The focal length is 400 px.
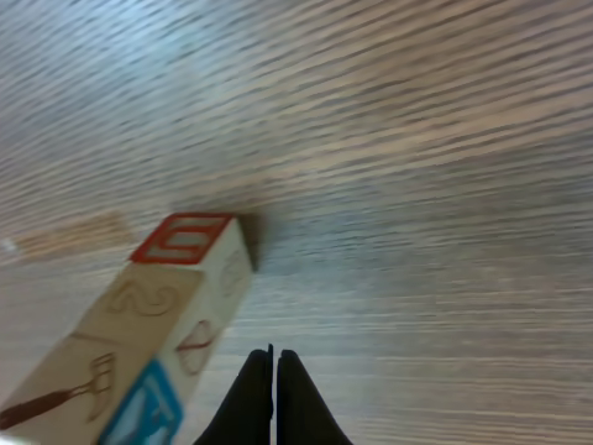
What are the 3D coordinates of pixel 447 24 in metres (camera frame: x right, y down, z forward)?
(0.035, -0.046, 0.095)

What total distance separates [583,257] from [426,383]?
8.2 cm

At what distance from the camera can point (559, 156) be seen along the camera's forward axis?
0.347 feet

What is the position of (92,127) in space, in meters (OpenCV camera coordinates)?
(-0.074, -0.034, 0.141)

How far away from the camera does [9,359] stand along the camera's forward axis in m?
0.291

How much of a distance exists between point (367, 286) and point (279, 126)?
67 mm

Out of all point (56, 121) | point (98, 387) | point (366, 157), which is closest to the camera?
point (98, 387)

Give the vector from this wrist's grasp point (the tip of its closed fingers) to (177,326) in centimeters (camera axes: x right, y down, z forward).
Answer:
(-2.7, -0.6, 1.4)

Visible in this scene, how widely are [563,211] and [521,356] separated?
0.063 meters

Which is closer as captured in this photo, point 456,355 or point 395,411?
point 456,355

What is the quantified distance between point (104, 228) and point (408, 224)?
0.127 meters

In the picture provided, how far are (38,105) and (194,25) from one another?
75 millimetres

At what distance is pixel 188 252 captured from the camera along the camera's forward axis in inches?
5.13

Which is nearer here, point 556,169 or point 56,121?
point 556,169

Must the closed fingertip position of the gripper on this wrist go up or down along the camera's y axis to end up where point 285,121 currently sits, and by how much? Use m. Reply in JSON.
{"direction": "up", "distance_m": 0.065}

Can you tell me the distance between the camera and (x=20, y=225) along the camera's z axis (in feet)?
0.615

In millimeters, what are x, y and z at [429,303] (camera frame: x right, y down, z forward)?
(47, 29, 146)

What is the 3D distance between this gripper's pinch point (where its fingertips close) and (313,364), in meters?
0.097

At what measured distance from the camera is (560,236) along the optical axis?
118 mm

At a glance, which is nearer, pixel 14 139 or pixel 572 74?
pixel 572 74

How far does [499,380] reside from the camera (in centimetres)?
15.9

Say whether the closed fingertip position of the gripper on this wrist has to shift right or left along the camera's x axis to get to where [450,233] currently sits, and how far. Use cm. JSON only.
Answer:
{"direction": "right", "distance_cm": 5.3}

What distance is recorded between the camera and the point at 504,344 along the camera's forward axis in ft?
0.483

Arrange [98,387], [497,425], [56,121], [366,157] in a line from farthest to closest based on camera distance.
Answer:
[497,425], [56,121], [366,157], [98,387]

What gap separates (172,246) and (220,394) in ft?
0.430

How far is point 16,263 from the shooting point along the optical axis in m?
0.209

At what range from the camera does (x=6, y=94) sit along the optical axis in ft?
0.468
